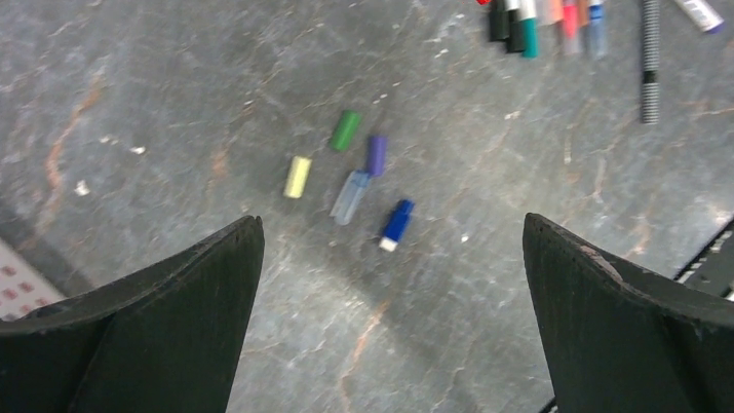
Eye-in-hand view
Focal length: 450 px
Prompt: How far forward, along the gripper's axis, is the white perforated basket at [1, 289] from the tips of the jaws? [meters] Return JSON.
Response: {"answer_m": 0.036}

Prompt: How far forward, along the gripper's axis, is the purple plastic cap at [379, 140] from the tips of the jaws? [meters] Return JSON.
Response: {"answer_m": 0.151}

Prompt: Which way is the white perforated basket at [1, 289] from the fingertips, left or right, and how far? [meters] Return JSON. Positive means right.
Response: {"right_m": -0.243}

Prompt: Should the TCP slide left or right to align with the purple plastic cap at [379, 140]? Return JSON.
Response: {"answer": "left"}

